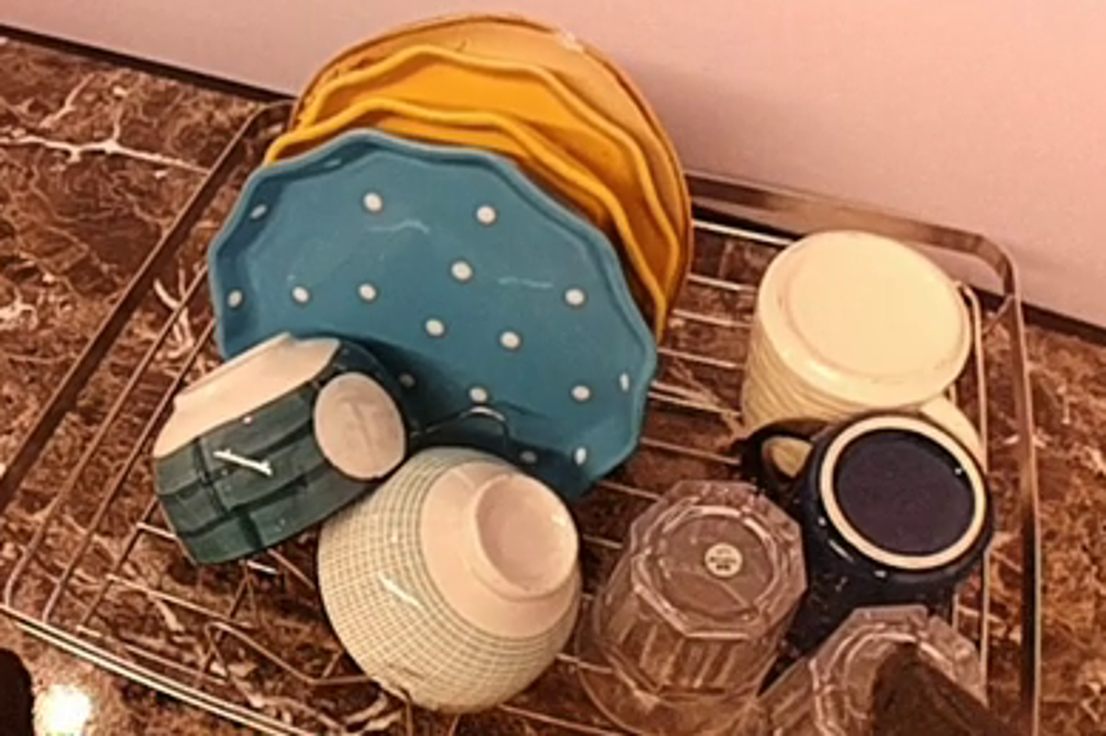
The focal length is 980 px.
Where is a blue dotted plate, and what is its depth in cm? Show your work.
Pixel: (402, 245)
Edges: (239, 202), (650, 377)
Apparent span = √((650 − 239)² + (377 − 202)²) = 447 px
True span ≈ 18.2 cm
Distance from the camera = focal length × true span / apparent span = 980 × 18.2 / 447 = 39.9 cm
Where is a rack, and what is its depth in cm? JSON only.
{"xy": [72, 549], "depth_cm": 45.1}
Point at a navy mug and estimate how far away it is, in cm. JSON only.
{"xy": [888, 501], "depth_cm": 33.8}
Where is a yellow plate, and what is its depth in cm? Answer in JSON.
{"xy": [490, 132], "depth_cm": 37.6}
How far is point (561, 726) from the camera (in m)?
0.365
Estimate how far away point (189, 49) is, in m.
0.759
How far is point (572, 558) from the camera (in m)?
0.346
